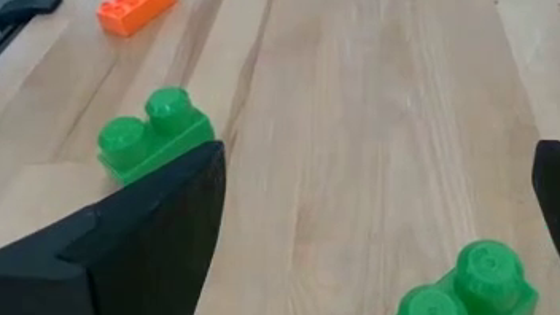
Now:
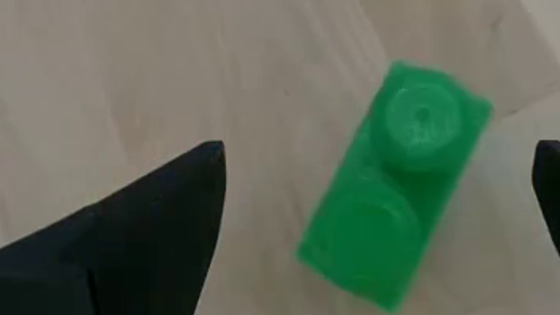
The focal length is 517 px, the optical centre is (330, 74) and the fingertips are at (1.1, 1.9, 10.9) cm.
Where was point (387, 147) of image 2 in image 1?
[462, 273]
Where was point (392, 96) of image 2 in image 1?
[474, 248]
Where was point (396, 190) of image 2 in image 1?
[459, 304]
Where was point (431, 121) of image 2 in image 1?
[494, 266]
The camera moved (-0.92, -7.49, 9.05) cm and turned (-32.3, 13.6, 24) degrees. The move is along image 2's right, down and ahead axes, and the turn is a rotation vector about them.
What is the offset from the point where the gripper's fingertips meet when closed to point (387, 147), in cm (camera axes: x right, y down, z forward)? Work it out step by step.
In image 1: (462, 273)
Lens distortion: small
Without the rotation = (462, 273) rotated by (32.3, -13.6, -24) degrees = (340, -65)
Shift in y = -65 - 147 = -212 px
Pixels from centre = -65 - 74 = -139 px
Depth = (focal length * move down - pixels from centre * move ahead) / shift = (517 * (-7.49) - (-139) * 9.05) / (-212) = (-3872.33 - (-1257.95)) / (-212) = -2614.38 / (-212) = 12.3 cm
Right of the camera = (x - centre x) * depth / focal length = (387 - 330) * 12.3 / 517 = 1.4 cm
Down from the camera = (y - centre y) * depth / focal length = (147 - 74) * 12.3 / 517 = 1.7 cm
From the fingertips = (right, down, depth) - fingertips = (1.4, 1.7, 12.3) - (1.1, 1.9, 10.9) = (0.3, -0.2, 1.4) cm
Between the fingers? maybe
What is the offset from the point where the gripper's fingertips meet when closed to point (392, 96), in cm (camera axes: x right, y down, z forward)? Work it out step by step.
In image 1: (474, 248)
Lens distortion: small
Without the rotation = (474, 248) rotated by (32.3, -13.6, -24) degrees = (343, -92)
Shift in y = -92 - 96 = -188 px
Pixels from centre = -92 - 74 = -166 px
Depth = (focal length * move down - pixels from centre * move ahead) / shift = (517 * (-7.49) - (-166) * 9.05) / (-188) = (-3872.33 - (-1502.3)) / (-188) = -2370.03 / (-188) = 12.6 cm
Right of the camera = (x - centre x) * depth / focal length = (392 - 330) * 12.6 / 517 = 1.5 cm
Down from the camera = (y - centre y) * depth / focal length = (96 - 74) * 12.6 / 517 = 0.5 cm
From the fingertips = (right, down, depth) - fingertips = (1.5, 0.5, 12.6) - (1.1, 1.9, 10.9) = (0.4, -1.4, 1.7) cm
Between the fingers? no
